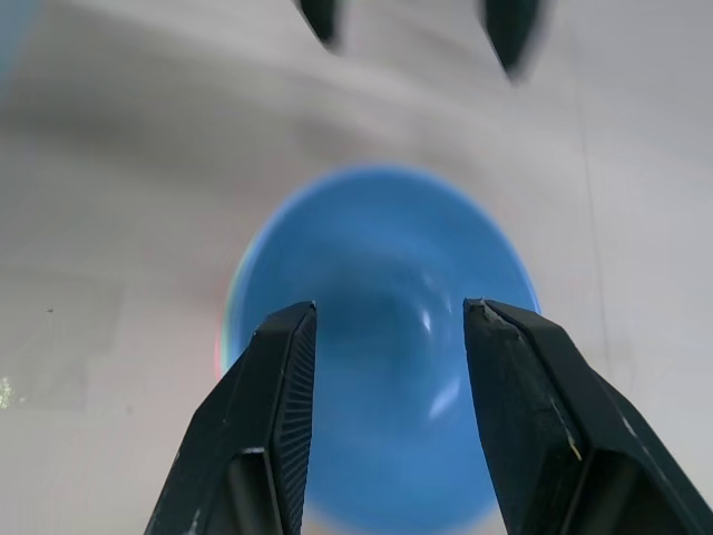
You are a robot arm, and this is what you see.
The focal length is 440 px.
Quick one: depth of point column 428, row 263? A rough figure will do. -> Approx. 21 centimetres
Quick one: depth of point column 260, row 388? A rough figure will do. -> Approx. 7 centimetres
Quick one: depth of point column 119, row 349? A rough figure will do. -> Approx. 18 centimetres
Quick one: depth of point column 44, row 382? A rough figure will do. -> Approx. 16 centimetres
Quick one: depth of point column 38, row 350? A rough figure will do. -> Approx. 16 centimetres
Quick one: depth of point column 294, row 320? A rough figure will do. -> Approx. 8 centimetres
